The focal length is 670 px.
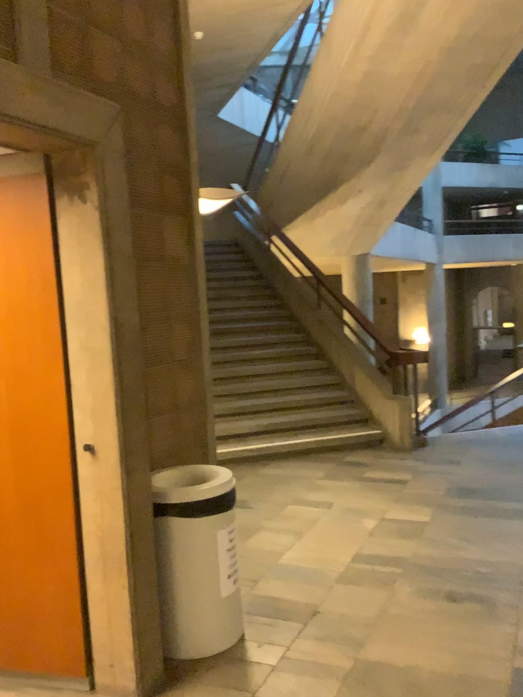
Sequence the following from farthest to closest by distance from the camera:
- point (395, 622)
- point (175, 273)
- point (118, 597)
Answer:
point (175, 273), point (395, 622), point (118, 597)

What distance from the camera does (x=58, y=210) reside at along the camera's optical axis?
8.04 ft

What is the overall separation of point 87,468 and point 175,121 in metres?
1.92

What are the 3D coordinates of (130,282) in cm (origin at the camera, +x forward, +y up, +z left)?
(258, 25, 50)

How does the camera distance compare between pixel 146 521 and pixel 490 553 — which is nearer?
pixel 146 521

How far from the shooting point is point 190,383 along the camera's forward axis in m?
3.63

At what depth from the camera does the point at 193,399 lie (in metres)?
3.64

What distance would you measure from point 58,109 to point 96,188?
299 mm

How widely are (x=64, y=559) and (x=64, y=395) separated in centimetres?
65

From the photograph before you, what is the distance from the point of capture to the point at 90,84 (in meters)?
2.91

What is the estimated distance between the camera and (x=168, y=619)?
285 centimetres

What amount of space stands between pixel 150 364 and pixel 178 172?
40.5 inches

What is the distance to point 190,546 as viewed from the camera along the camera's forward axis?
9.37 ft

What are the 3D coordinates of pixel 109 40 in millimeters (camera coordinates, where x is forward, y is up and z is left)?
(3045, 1390, 687)

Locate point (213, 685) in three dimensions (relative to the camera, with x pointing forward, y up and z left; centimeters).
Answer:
(265, -133, 19)

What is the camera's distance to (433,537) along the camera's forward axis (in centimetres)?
401

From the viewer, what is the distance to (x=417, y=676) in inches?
103

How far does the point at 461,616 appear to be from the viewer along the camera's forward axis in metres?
3.06

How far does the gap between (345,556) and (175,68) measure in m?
2.81

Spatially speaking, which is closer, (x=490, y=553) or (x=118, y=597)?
(x=118, y=597)

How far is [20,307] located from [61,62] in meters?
1.02

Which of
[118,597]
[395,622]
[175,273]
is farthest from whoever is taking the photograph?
[175,273]

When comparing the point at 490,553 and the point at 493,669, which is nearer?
the point at 493,669
